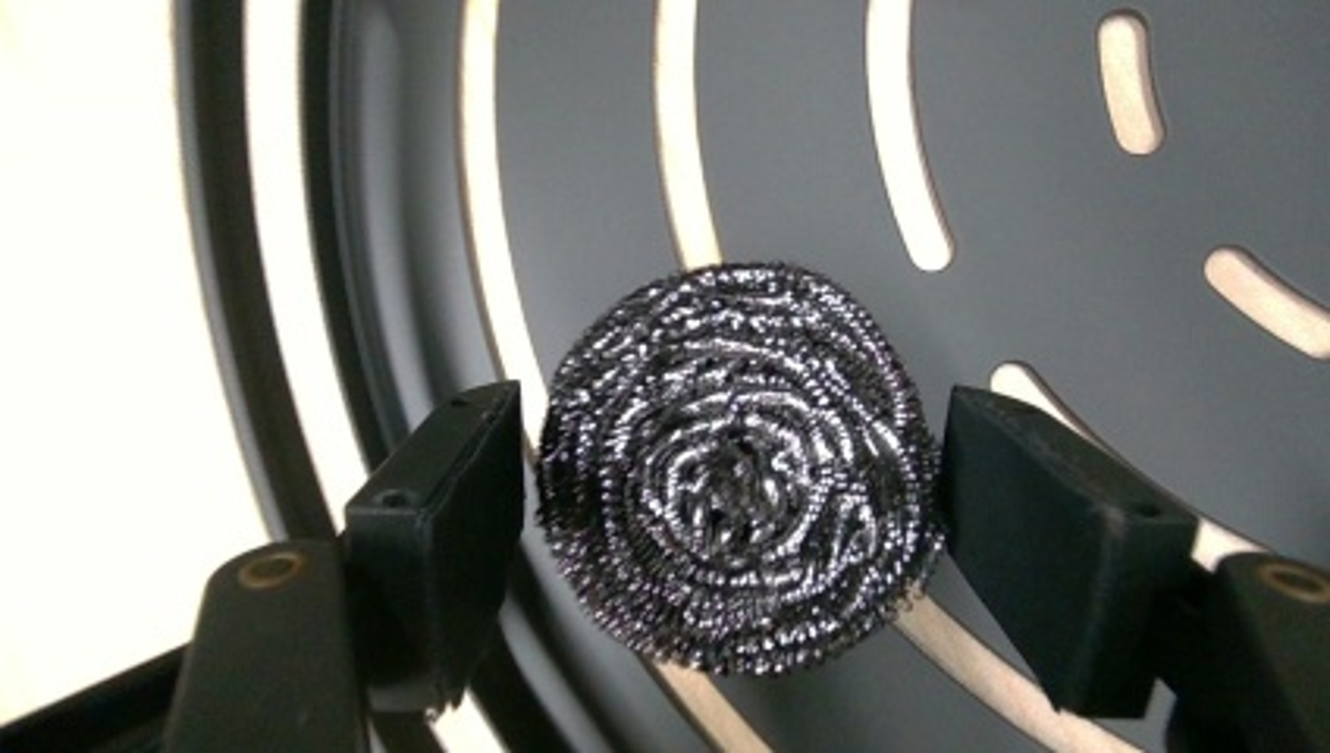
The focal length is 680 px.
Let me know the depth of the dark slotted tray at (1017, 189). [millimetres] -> 120mm
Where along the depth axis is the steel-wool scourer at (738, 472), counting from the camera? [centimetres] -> 7.8cm
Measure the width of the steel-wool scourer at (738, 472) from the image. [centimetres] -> 4.7cm
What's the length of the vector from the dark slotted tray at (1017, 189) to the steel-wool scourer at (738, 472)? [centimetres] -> 8.2cm
